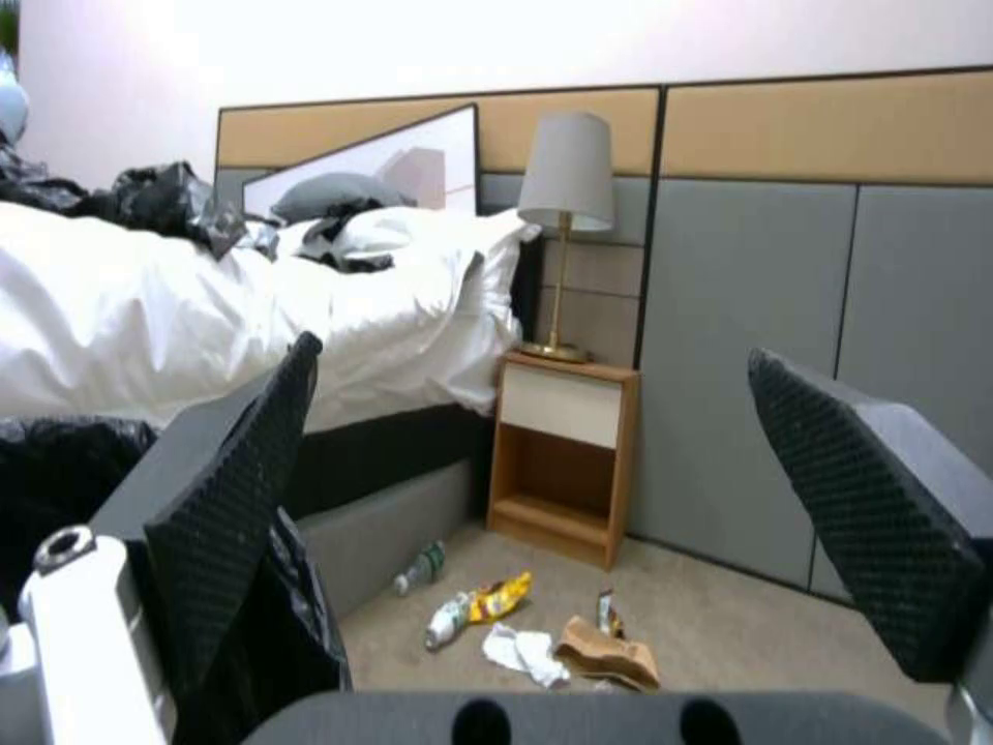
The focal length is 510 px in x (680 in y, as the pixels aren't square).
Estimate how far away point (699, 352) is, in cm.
153.9
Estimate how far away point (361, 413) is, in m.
1.00
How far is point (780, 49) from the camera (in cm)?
148.5
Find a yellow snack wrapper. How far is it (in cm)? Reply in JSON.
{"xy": [494, 601], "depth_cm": 110.8}
